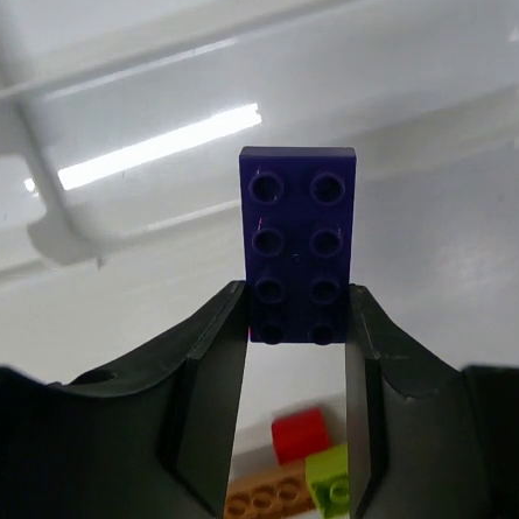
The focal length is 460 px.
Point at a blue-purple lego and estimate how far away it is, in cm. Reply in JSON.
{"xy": [297, 189], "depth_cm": 12.8}
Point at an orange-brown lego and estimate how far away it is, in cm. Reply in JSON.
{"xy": [271, 495], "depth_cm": 26.7}
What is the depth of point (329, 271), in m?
0.137
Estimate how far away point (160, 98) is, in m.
0.225
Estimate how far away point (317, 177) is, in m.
0.125
